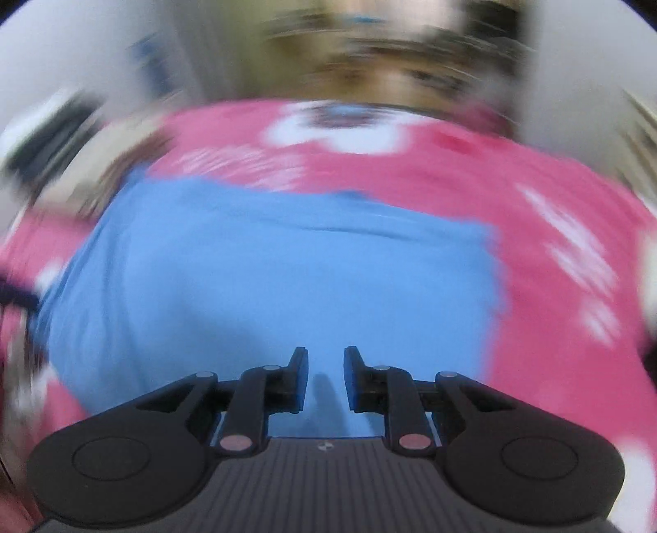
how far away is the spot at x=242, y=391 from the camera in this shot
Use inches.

The spot at x=242, y=391 sits about 3.1 in away.

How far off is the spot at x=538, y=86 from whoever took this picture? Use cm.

78.9 cm or so.

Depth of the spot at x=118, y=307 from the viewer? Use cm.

24.9 cm, roughly.

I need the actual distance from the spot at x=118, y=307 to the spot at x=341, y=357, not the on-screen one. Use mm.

They're about 221 mm apart.

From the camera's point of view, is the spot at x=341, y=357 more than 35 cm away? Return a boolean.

False

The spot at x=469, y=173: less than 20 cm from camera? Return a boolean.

False

